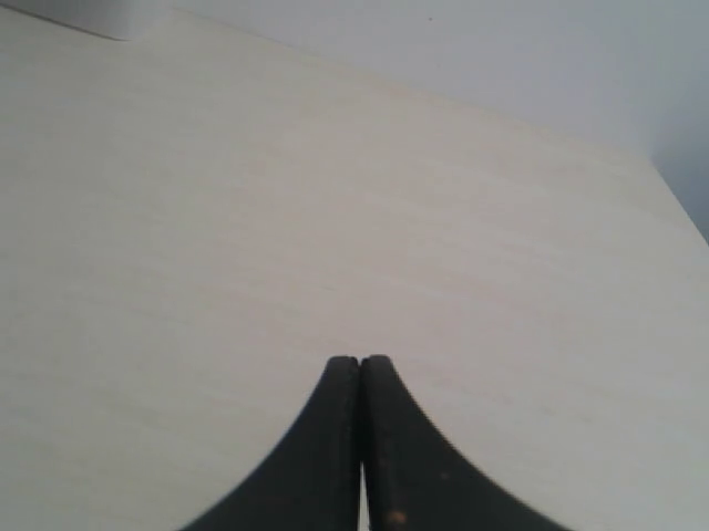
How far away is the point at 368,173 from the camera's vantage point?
488 millimetres

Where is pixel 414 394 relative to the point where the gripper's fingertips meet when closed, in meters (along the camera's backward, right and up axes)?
(-0.197, 0.034, -0.053)

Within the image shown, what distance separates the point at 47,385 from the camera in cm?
26.0

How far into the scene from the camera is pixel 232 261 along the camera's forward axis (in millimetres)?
356

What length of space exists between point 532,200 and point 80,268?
40.4 cm

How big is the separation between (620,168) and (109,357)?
0.604 m

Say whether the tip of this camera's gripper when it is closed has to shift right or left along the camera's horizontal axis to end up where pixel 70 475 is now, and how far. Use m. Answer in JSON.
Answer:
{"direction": "left", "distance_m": 0.121}

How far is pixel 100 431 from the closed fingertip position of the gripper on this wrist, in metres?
0.182

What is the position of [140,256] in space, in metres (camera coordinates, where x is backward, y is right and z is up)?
(-0.336, -0.130, -0.007)

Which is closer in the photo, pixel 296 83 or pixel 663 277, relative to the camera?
pixel 663 277

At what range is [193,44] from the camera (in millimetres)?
575

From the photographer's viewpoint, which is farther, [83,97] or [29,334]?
[83,97]

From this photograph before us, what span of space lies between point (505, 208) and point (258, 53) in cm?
31.9

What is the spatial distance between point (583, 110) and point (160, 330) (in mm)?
578

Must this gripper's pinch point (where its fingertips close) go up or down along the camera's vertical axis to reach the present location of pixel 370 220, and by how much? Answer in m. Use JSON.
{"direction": "up", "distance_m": 0.053}

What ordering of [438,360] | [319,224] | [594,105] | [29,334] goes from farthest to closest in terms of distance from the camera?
[594,105] → [319,224] → [438,360] → [29,334]

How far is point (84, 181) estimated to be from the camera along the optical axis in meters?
0.372

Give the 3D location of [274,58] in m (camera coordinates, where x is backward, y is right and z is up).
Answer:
(-0.608, -0.087, 0.207)

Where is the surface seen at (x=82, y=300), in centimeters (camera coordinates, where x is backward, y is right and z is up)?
(-30.0, -14.8, -3.1)

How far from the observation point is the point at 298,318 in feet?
1.103

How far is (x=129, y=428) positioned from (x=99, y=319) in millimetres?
68

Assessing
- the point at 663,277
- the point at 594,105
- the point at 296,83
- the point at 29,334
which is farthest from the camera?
the point at 594,105

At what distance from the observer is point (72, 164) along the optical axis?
0.381 metres

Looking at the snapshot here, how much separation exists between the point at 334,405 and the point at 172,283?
0.257m

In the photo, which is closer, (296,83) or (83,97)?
(83,97)

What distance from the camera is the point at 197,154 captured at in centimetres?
43.3

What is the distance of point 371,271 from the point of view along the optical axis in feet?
1.276
